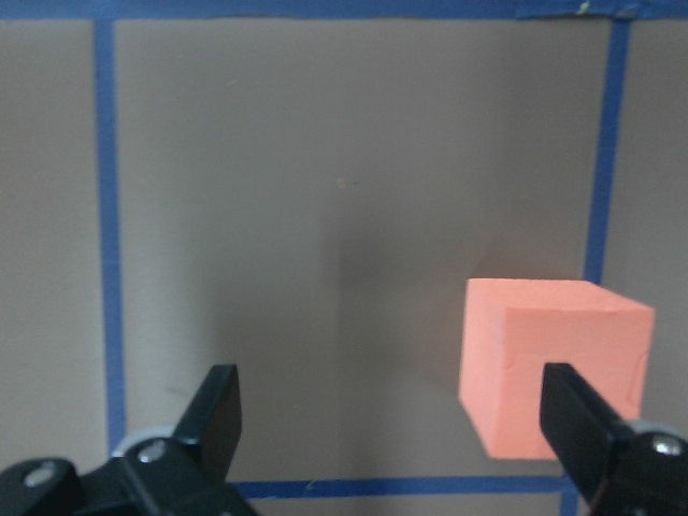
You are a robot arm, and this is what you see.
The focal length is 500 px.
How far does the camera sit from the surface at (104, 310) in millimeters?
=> 245
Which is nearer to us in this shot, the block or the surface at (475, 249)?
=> block
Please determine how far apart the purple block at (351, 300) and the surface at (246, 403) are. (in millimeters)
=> no purple block in this image
